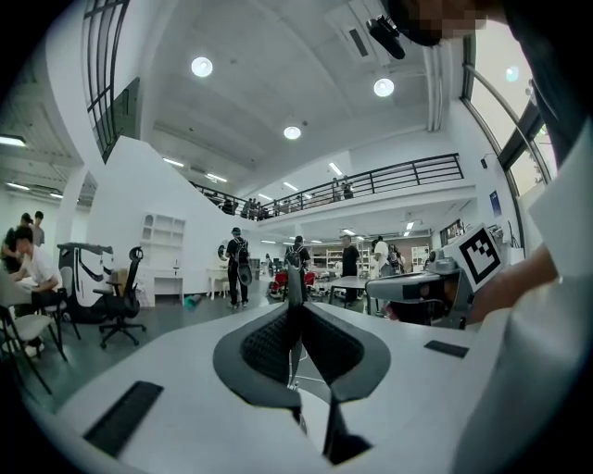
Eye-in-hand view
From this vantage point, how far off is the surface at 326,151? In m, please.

6.15

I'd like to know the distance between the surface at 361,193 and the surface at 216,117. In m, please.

7.18

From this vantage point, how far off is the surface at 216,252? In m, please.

4.50

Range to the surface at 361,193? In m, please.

5.31

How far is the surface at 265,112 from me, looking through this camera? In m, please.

4.92

